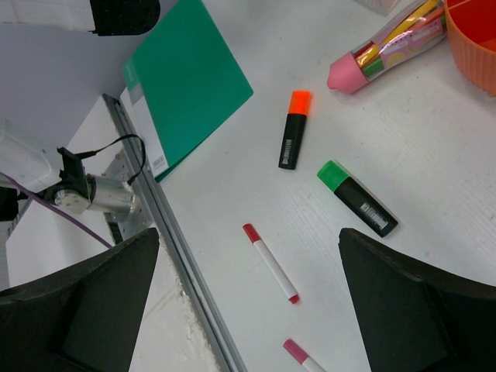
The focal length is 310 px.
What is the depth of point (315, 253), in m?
0.367
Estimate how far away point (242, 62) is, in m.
0.491
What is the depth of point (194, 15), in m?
0.582
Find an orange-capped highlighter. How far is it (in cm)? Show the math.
Pixel: (302, 97)
Edge pixels: (285, 168), (302, 91)
Span in the image = √((302 − 285)² + (168 − 91)²) = 79 px
Physical span ≈ 10.4 cm
Depth = focal length × physical span ÷ span in the image = 310 × 10.4 ÷ 79 = 40.8 cm
